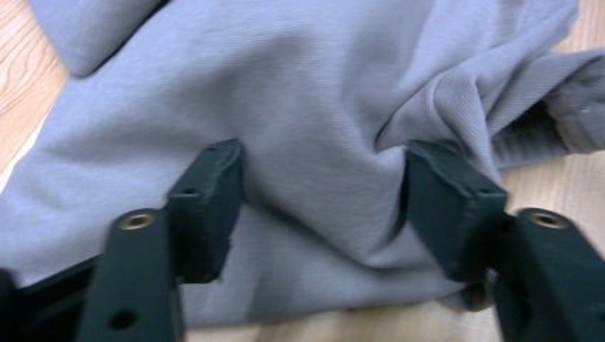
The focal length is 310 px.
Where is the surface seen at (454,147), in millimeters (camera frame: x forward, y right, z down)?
(86, 42, -7)

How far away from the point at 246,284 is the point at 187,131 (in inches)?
1.88

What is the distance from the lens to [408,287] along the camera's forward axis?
8.5cm

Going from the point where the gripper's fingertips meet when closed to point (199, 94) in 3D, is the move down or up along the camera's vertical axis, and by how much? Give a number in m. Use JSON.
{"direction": "up", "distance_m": 0.024}

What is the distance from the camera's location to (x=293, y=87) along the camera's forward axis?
0.278 feet

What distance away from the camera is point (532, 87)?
86mm

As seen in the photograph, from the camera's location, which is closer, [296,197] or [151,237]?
[151,237]

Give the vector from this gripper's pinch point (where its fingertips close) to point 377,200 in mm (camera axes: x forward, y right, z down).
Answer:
(-28, 10, 6)

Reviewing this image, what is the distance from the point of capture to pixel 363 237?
0.085 meters

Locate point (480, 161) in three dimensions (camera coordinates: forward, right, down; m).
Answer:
(0.083, 0.048, -0.003)

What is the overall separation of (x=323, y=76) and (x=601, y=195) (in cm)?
12.0

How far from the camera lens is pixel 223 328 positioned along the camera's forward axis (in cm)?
8.7

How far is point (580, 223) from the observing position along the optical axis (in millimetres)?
114

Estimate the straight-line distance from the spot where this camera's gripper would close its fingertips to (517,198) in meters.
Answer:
0.074

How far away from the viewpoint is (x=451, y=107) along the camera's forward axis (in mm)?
82

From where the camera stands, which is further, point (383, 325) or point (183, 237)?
point (383, 325)

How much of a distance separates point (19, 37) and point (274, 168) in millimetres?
171

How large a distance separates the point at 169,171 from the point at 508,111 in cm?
10.1

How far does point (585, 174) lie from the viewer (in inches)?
4.79

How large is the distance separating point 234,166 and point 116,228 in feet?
0.106

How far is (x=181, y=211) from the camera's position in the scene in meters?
0.069

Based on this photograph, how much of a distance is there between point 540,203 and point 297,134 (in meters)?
0.101

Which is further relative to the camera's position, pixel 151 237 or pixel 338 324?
pixel 338 324

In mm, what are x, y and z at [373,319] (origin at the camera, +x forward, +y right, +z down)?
(86, 20, 42)

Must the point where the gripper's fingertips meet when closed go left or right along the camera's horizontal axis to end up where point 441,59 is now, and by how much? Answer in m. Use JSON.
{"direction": "right", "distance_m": 0.033}
